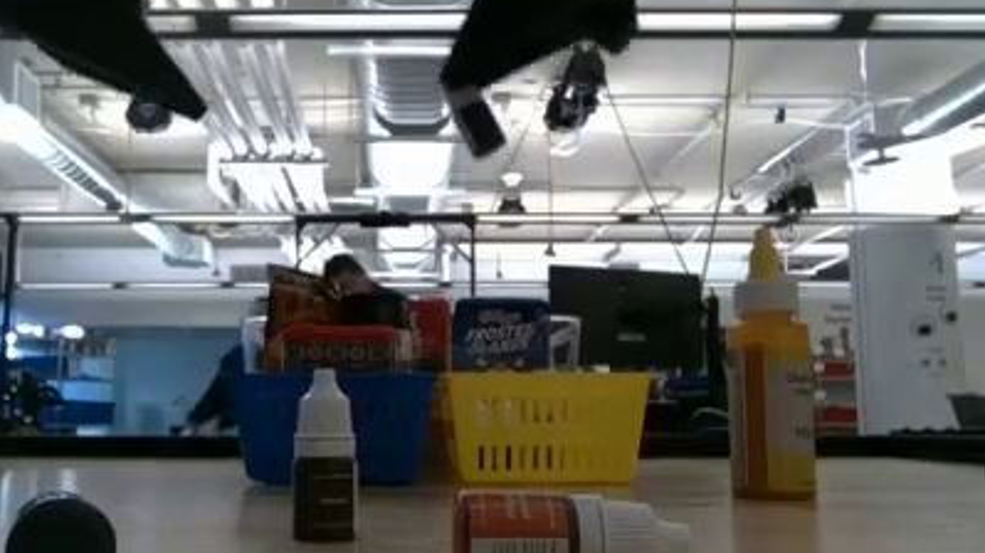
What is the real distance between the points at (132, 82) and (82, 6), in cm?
6.6
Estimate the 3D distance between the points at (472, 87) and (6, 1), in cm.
21.1
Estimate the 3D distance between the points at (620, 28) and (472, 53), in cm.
9.9
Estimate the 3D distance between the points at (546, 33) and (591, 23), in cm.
2.2
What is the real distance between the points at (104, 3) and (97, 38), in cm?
1.4
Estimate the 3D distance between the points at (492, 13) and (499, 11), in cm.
0.4
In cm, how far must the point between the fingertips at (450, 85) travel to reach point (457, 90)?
0.6
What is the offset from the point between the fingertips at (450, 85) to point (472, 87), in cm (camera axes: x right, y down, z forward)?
1.1, 0.1, 0.1
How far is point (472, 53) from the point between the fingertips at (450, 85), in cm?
2.3
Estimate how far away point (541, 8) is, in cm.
36.1
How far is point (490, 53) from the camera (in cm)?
37.9
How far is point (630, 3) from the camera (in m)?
0.424
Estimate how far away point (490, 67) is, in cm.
38.8
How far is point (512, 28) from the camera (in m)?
0.371
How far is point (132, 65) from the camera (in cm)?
33.8
